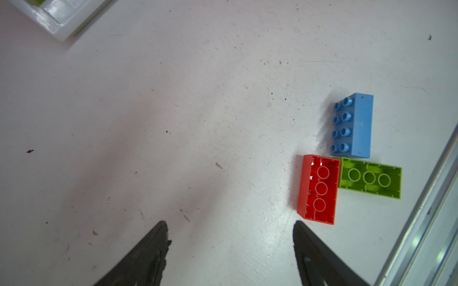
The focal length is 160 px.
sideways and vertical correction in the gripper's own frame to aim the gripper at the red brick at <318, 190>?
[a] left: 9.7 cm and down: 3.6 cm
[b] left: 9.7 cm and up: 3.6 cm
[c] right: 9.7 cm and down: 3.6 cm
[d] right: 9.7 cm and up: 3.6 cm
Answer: [c]
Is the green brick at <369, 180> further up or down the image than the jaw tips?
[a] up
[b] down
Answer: [a]
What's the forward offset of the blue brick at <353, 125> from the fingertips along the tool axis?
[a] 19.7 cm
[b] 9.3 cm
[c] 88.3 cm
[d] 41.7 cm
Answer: [b]
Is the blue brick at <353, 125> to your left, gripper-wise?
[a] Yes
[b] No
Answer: [b]
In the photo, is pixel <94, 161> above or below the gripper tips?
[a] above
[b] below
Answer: [a]
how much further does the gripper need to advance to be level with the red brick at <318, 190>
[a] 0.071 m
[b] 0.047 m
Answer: [a]
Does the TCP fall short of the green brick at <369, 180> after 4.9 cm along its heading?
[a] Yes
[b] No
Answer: [a]
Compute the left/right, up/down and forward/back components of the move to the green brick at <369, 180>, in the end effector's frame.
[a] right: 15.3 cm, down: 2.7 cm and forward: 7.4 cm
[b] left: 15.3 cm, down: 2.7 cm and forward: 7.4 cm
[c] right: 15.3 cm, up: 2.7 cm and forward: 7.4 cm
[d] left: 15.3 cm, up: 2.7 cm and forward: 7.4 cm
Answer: [a]
